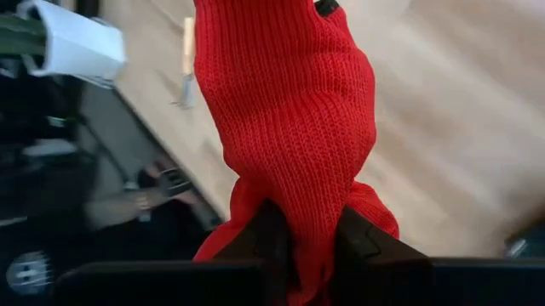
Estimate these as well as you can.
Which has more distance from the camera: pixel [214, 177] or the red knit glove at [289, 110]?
pixel [214, 177]

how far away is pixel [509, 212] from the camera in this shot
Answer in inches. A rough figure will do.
Roughly 11 in.

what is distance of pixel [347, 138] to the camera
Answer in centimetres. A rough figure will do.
Roughly 8 cm from the viewpoint.

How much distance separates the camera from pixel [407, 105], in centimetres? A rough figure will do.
About 32 cm from the camera.

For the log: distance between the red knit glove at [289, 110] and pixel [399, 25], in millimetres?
My estimate is 291 mm.

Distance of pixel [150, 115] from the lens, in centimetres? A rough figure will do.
Roughly 60 cm.

